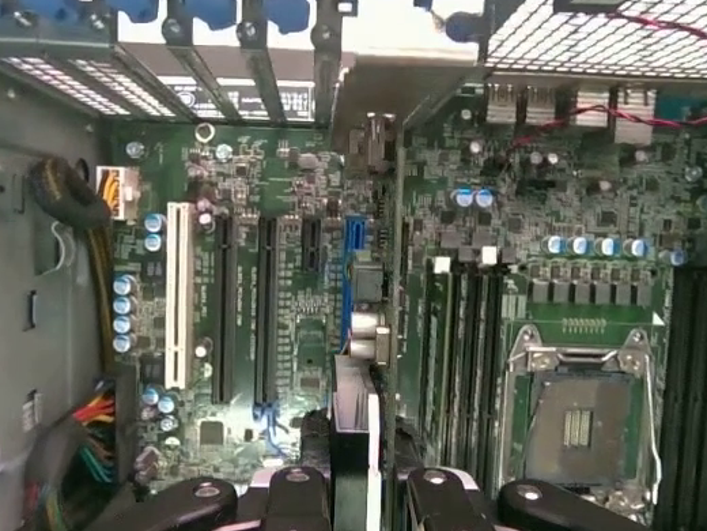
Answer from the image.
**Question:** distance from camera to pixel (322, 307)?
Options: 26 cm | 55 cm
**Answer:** 26 cm

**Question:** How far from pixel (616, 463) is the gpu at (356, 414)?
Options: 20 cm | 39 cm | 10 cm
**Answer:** 20 cm

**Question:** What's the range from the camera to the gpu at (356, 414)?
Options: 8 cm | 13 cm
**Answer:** 13 cm

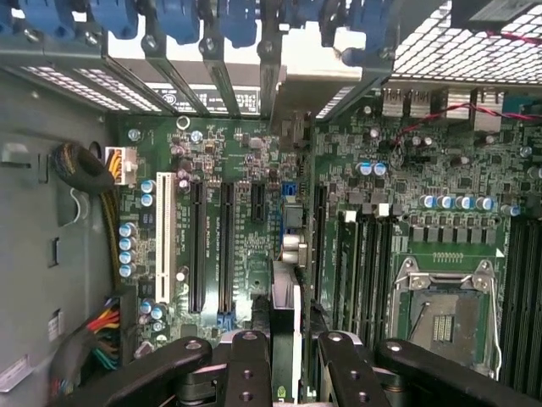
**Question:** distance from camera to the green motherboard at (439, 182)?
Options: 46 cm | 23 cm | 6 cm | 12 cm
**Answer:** 23 cm

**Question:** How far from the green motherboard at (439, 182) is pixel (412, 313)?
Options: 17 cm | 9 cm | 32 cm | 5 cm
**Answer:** 9 cm

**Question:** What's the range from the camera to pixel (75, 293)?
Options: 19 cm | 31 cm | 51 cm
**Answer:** 19 cm

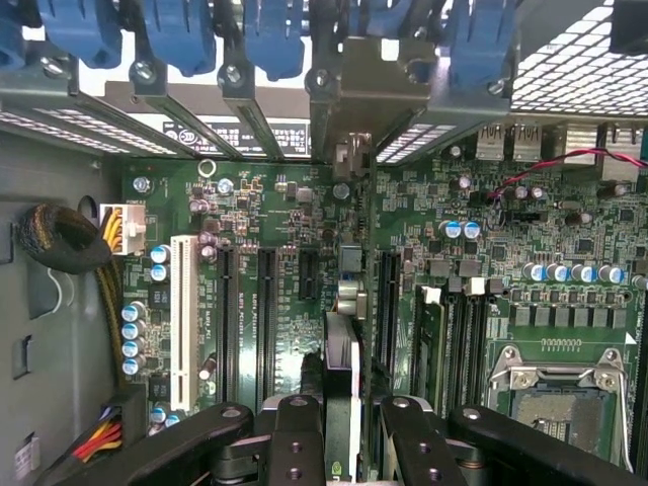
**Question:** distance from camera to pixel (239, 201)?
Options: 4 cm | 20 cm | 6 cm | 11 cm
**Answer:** 20 cm

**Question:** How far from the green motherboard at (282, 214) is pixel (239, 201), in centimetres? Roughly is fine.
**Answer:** 2 cm.

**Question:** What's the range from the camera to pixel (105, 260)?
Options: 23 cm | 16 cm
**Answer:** 16 cm

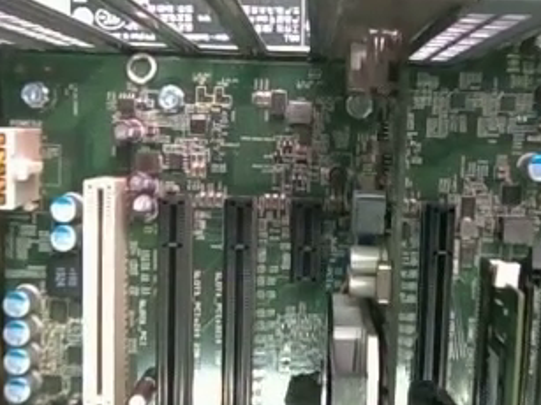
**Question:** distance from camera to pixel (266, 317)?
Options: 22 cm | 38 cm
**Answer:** 22 cm

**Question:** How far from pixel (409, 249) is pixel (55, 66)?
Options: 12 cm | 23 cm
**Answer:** 12 cm

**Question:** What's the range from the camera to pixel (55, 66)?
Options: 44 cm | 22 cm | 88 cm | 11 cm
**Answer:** 22 cm

